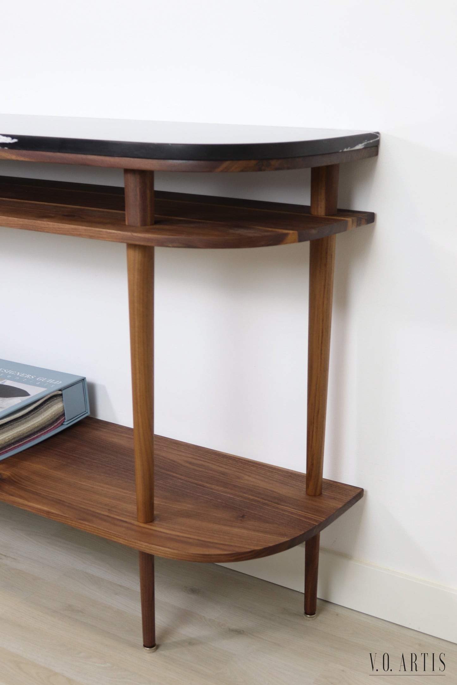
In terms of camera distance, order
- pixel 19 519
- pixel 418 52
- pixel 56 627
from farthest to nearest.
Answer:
pixel 19 519 → pixel 56 627 → pixel 418 52

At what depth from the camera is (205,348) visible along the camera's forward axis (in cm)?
124

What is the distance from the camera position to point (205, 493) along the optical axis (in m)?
1.10

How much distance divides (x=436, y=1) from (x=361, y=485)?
73cm

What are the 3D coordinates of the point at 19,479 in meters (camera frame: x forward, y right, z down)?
(1.15, -0.35, 0.23)

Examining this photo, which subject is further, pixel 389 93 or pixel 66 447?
pixel 66 447

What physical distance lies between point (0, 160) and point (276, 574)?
99 cm

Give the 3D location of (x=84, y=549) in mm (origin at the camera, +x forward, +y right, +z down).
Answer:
(1366, -285, 411)

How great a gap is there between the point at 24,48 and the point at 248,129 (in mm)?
574

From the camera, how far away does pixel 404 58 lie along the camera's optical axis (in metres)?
0.95

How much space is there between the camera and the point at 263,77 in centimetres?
106

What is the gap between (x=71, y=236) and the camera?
1336 millimetres

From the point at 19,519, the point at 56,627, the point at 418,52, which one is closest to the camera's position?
the point at 418,52

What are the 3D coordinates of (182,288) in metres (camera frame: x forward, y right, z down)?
(1.23, -0.08, -0.10)

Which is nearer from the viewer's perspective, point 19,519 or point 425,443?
point 425,443

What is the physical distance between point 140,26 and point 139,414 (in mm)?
667

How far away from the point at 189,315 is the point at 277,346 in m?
0.18

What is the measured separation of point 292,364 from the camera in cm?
116

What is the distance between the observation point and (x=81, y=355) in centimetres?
140

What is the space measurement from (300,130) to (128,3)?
404 millimetres

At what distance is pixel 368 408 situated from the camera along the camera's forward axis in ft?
3.65

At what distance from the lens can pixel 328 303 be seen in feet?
3.36

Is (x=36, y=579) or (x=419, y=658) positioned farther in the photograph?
(x=36, y=579)
